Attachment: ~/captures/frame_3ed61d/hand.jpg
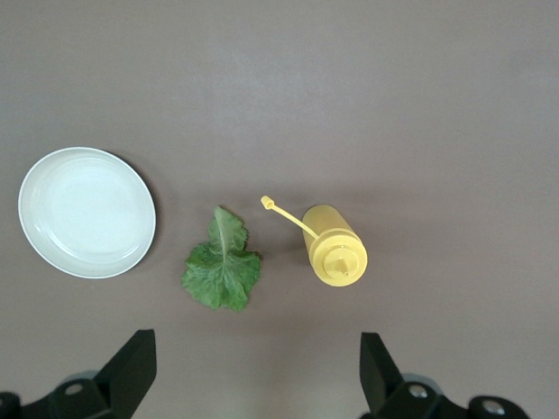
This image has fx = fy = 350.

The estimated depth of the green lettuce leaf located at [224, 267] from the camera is 21 in.
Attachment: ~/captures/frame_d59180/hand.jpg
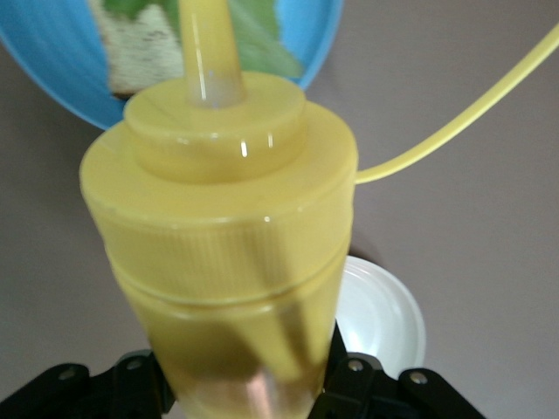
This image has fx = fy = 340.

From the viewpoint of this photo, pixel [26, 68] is 7 in away.
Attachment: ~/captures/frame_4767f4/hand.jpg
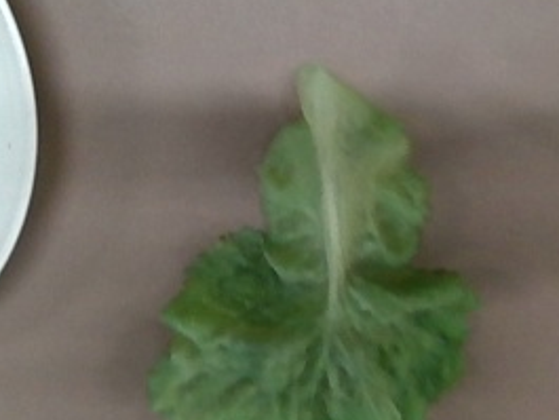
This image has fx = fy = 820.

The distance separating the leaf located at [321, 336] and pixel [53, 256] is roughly 4 in.
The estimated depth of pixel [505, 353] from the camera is 13 in.
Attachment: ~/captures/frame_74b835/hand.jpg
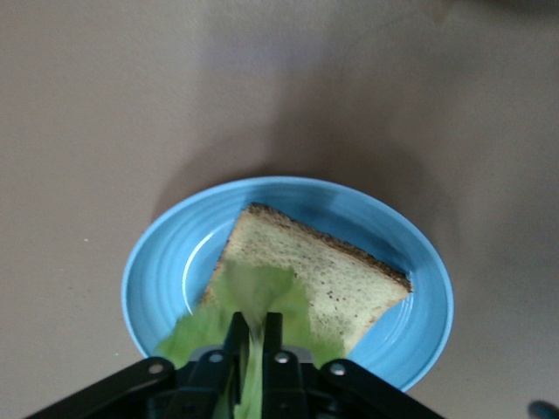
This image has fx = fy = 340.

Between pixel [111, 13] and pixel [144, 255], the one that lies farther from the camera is pixel [144, 255].
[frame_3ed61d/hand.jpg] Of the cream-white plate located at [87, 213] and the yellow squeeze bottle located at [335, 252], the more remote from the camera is the cream-white plate.
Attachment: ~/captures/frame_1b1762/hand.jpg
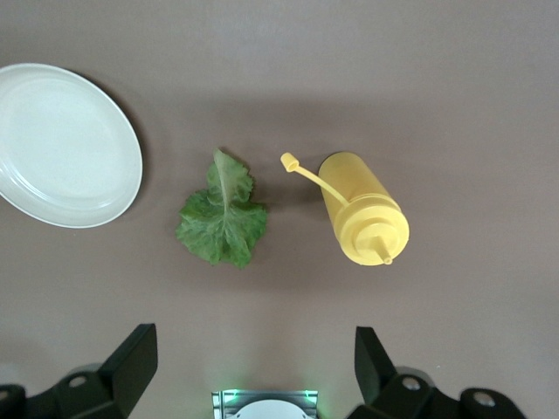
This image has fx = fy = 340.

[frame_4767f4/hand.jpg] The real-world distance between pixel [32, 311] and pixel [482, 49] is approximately 8 in.
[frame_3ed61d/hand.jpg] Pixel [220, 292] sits 22 in from the camera.
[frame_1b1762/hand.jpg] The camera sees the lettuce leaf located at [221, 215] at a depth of 18 in.
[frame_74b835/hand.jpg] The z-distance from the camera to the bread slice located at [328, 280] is 8 in.
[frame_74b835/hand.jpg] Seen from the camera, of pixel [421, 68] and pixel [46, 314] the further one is pixel [46, 314].
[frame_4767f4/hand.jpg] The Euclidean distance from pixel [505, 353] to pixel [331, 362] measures 3 in.
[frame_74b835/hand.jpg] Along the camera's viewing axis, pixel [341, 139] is 7 in out.
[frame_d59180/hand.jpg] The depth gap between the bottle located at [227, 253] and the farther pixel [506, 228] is 10 in.
